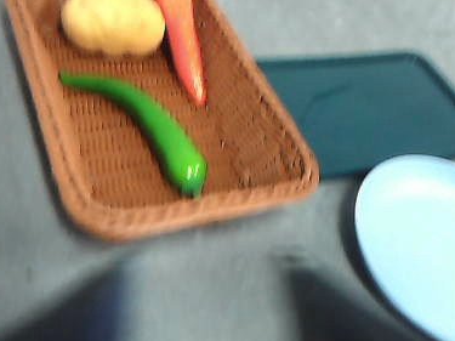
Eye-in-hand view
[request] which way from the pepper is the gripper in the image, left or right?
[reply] right
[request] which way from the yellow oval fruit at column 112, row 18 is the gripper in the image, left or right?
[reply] right
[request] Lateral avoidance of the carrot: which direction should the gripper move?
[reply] right
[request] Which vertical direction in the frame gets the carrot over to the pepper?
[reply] down
